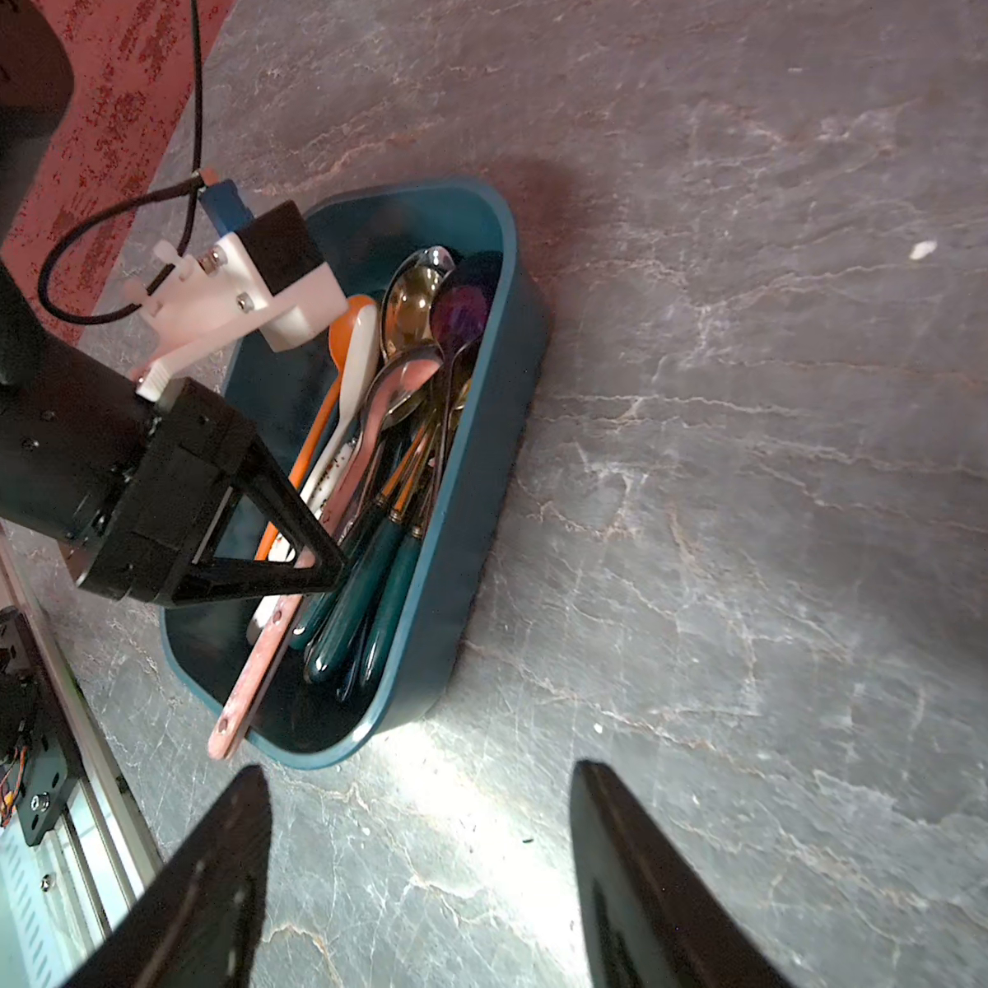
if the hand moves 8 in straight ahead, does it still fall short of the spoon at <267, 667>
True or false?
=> false
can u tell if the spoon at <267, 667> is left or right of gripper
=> Left, no doubt.
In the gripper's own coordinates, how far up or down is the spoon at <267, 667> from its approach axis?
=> The gripper should go 3.2 in down.
